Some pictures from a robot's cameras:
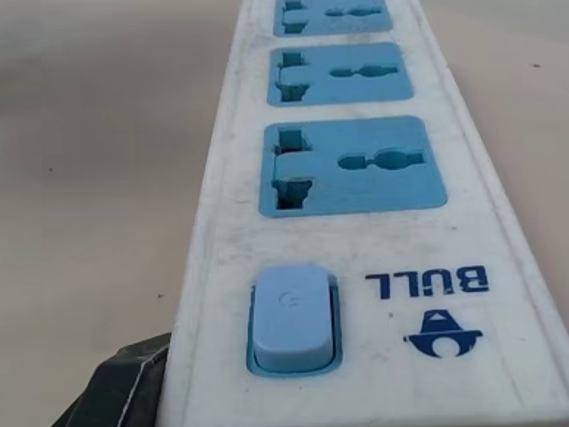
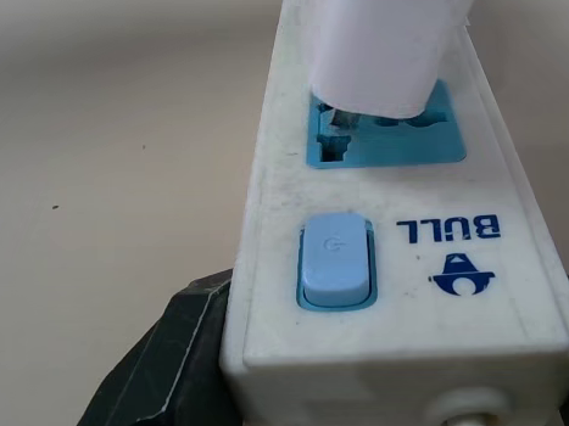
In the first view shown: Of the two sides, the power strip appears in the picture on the right.
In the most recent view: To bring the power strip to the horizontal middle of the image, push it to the left.
